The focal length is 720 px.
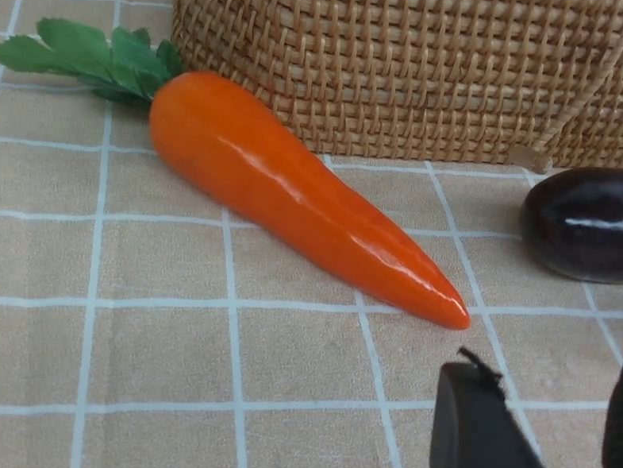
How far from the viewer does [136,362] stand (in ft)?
0.756

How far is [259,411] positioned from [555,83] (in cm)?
17.5

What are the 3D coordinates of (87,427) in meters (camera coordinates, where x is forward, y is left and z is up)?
(0.211, 0.067, -0.058)

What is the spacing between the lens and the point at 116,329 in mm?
238

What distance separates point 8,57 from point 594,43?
0.794 ft

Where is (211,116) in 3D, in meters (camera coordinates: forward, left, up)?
(0.277, 0.039, 0.046)

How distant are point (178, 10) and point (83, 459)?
208 mm

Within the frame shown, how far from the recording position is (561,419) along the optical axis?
25.5cm

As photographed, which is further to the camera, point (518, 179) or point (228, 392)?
point (518, 179)

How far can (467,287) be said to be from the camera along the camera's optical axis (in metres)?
0.290

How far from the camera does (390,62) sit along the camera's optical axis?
280mm

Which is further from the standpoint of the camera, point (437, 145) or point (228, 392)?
point (437, 145)

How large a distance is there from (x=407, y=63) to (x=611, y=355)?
13.6cm

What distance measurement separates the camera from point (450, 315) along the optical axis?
0.262 metres

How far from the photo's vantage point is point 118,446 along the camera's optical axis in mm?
209

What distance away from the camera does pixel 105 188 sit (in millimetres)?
283

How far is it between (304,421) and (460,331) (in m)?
0.076

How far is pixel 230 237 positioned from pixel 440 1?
0.117 meters

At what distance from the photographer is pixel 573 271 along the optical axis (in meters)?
0.279

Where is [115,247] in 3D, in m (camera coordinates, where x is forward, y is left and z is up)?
(0.263, 0.073, -0.005)
